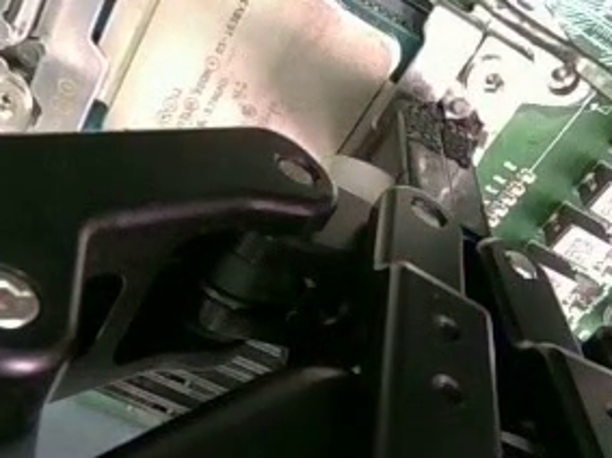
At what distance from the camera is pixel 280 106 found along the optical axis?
0.493 feet

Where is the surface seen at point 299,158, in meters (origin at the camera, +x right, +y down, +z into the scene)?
(-0.001, -0.010, 0.123)

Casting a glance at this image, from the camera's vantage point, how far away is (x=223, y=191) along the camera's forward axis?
10.8 centimetres

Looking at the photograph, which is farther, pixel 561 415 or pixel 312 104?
pixel 312 104

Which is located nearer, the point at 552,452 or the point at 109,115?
the point at 552,452

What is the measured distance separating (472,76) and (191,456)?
93mm

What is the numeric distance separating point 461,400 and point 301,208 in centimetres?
3.8

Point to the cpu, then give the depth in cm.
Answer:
(256, 42), 14.4 cm

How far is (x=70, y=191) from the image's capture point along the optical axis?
0.094 metres

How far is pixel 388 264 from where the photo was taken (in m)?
0.108

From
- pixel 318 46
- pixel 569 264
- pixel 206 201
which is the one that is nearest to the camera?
pixel 206 201

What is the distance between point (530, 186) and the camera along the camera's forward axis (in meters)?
0.164

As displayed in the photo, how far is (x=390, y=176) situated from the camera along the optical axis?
5.55 inches

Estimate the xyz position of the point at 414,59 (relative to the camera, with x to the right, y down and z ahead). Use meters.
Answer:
(0.018, -0.028, 0.146)

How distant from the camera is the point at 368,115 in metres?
0.151

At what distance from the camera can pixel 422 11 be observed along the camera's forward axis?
0.478 feet

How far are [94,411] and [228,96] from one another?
0.094m
